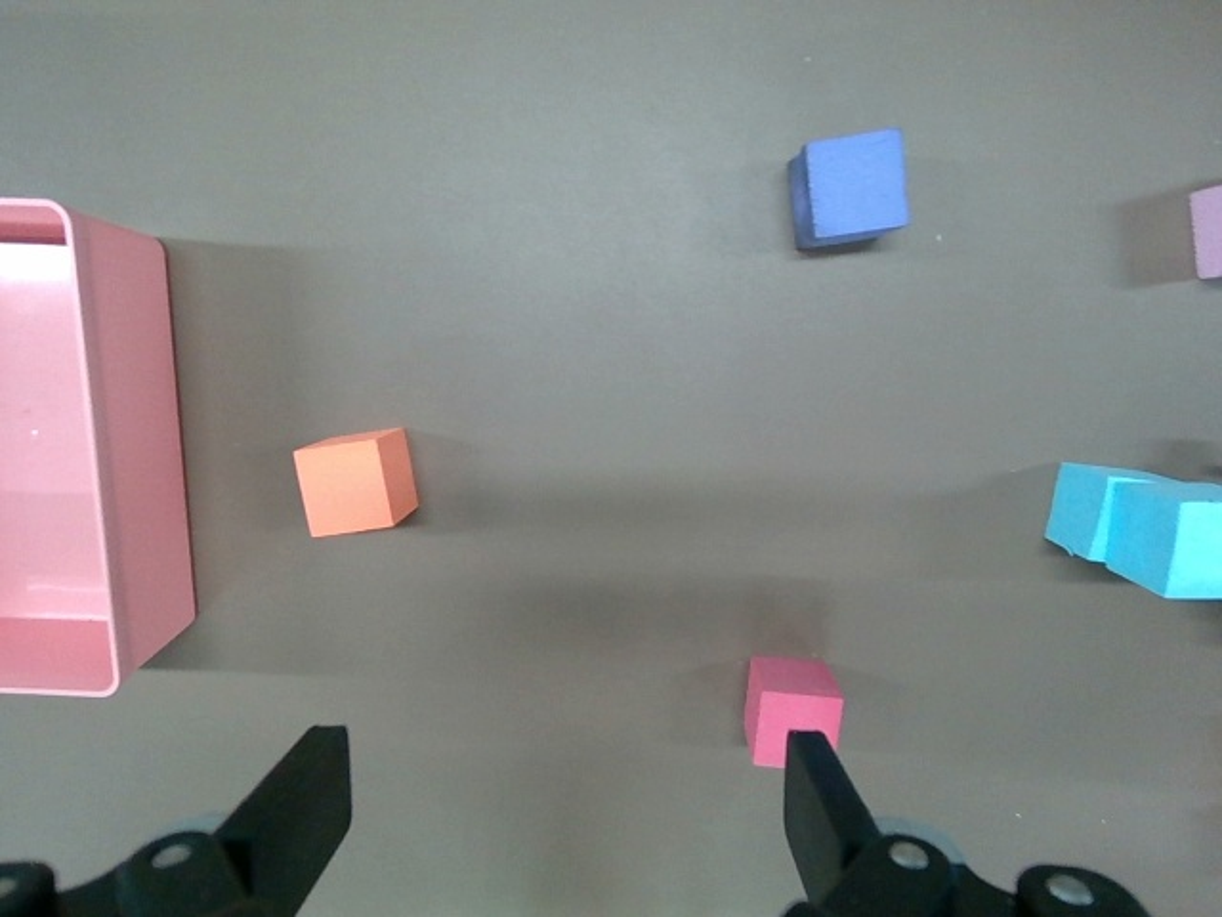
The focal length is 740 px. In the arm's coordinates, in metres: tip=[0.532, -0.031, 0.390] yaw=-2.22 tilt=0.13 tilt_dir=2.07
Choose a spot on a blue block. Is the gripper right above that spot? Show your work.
Blue block: pixel (1165, 549)
Spot straight below the gripper: (632, 439)
Error right in the picture ≈ 0.328 m
Error up in the picture ≈ -0.051 m
Picture right, in the arm's axes = (cos(yaw), sin(yaw)) = (cos(-2.22), sin(-2.22)) = (-0.605, -0.797)
Picture up, in the arm's axes = (-sin(yaw), cos(yaw)) = (0.797, -0.605)
Move = error right * picture right + error up * picture up = 0.328 * (-0.605, -0.797) + (-0.051) * (0.797, -0.605) = (-0.239, -0.231) m
Goal = tip + move = (0.532, -0.031) + (-0.239, -0.231) = (0.293, -0.262) m
Distance to move = sqrt((-0.239)^2 + (-0.231)^2) = 0.332 m
Lined up (within 0.02 m)? 0.332 >= 0.02, so no
